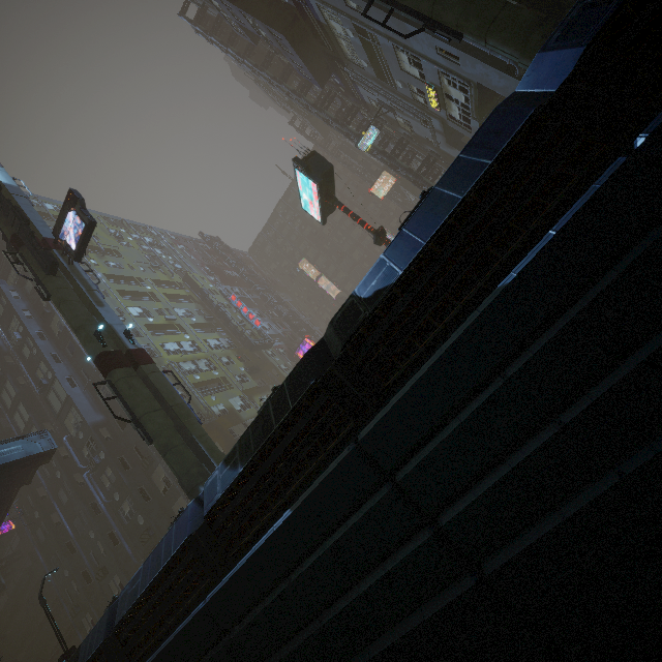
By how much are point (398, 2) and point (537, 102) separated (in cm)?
797

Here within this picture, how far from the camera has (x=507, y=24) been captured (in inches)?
340

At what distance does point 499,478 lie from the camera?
202 inches

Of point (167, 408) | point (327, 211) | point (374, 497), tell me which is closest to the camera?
point (374, 497)

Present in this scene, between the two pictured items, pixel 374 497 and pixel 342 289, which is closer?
pixel 374 497

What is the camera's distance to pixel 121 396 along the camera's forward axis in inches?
533

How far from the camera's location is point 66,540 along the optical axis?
29.8 metres

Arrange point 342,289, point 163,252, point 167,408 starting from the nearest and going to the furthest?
1. point 167,408
2. point 163,252
3. point 342,289

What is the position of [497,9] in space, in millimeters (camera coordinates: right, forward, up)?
(4369, 8711, 8452)

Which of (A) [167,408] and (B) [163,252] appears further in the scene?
(B) [163,252]

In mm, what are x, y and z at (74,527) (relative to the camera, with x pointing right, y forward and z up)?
(-21668, 28016, -16591)

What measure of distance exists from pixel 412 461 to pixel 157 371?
44.4 feet

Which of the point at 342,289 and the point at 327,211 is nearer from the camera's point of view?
the point at 327,211

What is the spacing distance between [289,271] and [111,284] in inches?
1593

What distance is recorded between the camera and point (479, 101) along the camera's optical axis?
658 inches

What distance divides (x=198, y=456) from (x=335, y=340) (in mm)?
10065

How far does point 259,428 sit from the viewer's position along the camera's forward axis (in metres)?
8.07

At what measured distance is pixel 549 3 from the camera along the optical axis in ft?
27.8

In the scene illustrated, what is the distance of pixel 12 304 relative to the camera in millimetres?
31078

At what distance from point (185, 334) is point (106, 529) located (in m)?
19.6

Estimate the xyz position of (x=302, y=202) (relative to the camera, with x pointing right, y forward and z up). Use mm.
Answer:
(-1705, 19844, 7720)

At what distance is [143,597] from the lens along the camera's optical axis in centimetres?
972

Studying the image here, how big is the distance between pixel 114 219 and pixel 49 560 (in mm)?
43731
